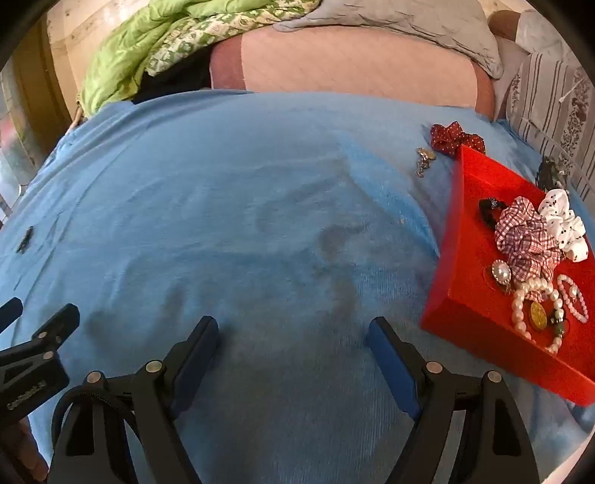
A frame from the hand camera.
If I'm looking through this camera, how far away is point [482, 284]?
112 mm, roughly.
If I'm looking through this camera, how far away is point [387, 91]?
433 mm, roughly.
If I'm looking through this camera, how far away is point [147, 289]?
122 mm, roughly.
If I'm looking through this camera, how far away is point [198, 225]?
156 mm, roughly.
If I'm looking through this camera, how far away is point [235, 341]?
104 mm, roughly.
If I'm looking through this camera, how far away is point [229, 428]?
76 mm, roughly.
